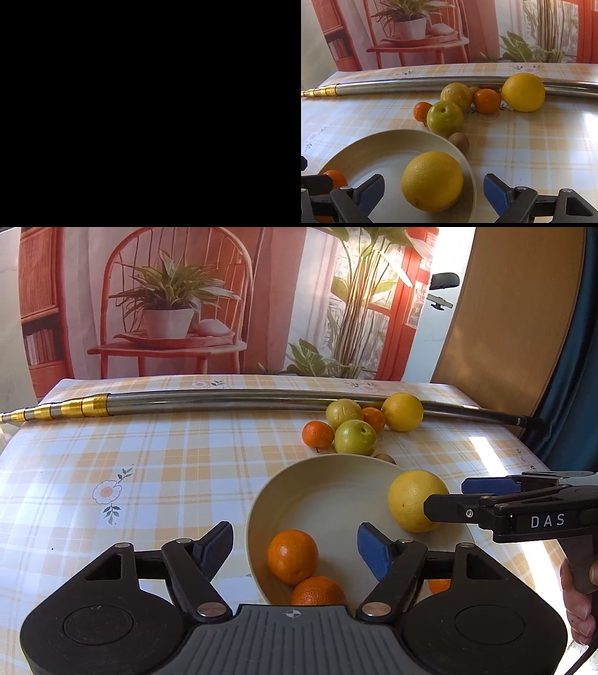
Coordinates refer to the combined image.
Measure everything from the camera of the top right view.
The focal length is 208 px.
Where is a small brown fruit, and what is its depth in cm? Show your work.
Position in the image: (459, 141)
Endpoints: (452, 133), (469, 148)
Span in the image = √((469 − 452)² + (148 − 133)²) = 23 px
True span ≈ 2.6 cm
Depth = focal length × true span ÷ span in the image = 208 × 2.6 ÷ 23 = 23.5 cm
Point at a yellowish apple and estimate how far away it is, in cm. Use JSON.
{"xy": [456, 96], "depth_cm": 28.2}
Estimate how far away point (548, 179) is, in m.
0.193
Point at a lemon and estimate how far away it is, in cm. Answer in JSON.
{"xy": [524, 92], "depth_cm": 25.2}
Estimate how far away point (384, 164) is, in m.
0.255
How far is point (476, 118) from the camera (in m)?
0.294
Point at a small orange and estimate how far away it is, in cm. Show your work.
Position in the image: (422, 111)
Endpoints: (418, 121), (424, 101)
Span in the image = √((424 − 418)² + (121 − 101)²) = 21 px
True span ≈ 2.9 cm
Depth = focal length × true span ÷ span in the image = 208 × 2.9 ÷ 21 = 28.7 cm
